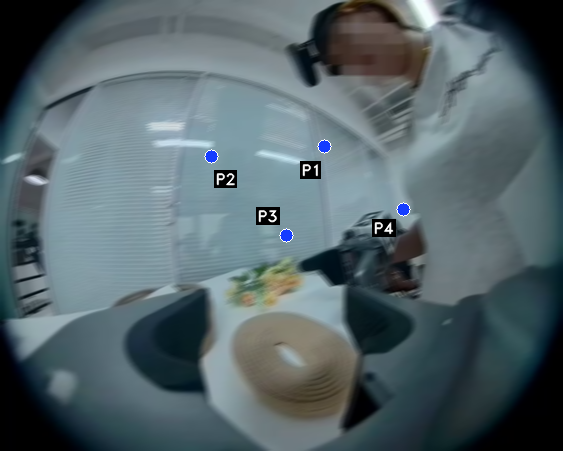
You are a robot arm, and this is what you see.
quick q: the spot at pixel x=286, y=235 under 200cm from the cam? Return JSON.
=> {"value": true}
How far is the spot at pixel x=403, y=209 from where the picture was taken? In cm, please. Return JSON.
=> {"value_cm": 208.6}
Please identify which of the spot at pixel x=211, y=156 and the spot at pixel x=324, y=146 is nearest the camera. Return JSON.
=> {"value": "spot at pixel x=211, y=156"}
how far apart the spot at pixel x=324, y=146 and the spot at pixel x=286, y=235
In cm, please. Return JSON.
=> {"value_cm": 102.0}
